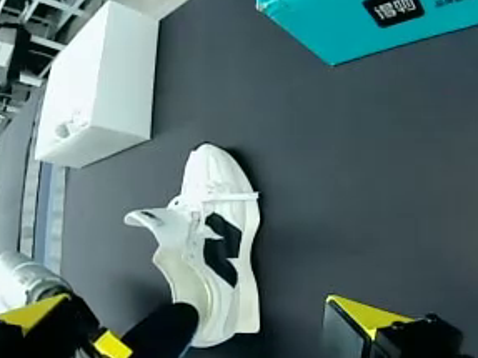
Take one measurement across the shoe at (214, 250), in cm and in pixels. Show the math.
True size ≈ 22.0 cm
Endpoints: (181, 190), (257, 328)
Size in pixels = sqrt((257 - 181)^2 + (328 - 190)^2) = 158 px
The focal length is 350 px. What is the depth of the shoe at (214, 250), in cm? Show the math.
Distance from the camera = focal length * true size / size in pixels = 350 * 22.0 / 158 = 48.7 cm
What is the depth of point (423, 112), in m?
0.33
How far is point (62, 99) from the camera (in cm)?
92.0
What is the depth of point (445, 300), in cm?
27.7
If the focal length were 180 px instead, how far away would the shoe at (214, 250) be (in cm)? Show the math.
Distance from the camera = focal length * true size / size in pixels = 180 * 22.0 / 158 = 25.1 cm
